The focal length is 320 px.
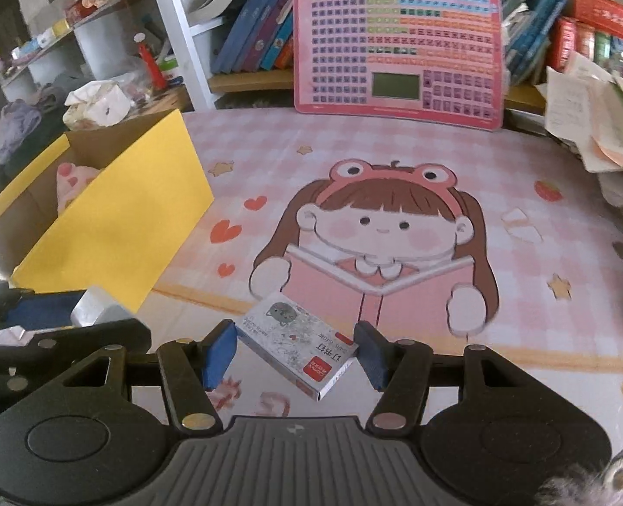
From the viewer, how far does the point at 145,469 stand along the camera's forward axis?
3.9 cm

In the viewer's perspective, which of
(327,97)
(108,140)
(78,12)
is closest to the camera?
(108,140)

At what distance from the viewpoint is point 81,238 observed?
0.199 meters

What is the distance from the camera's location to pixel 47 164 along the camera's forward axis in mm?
327

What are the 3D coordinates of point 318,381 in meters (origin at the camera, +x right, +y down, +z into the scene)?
(0.003, 0.051, 0.123)

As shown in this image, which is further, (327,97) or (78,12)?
(78,12)

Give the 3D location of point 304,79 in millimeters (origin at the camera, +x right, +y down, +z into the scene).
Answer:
(-7, -271, 457)

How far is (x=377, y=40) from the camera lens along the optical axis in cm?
39.3

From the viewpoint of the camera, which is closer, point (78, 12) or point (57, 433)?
point (57, 433)

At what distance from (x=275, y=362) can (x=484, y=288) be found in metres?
0.189

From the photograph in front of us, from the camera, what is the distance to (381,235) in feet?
0.950

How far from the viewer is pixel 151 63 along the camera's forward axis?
54.5cm

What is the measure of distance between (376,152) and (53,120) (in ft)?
2.320

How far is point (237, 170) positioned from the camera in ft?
1.303

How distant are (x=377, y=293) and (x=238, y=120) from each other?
15.76 inches

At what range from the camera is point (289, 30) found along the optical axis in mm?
484

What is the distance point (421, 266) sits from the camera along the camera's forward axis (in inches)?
10.30

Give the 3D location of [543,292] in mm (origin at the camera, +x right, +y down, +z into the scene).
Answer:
(198, 33, 222)

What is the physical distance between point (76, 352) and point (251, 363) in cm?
14.5

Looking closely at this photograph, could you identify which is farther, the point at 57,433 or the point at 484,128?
the point at 484,128

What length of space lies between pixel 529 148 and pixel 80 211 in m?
0.514

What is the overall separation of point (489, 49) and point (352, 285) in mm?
390

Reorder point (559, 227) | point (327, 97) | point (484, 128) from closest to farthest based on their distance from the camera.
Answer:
point (559, 227)
point (484, 128)
point (327, 97)
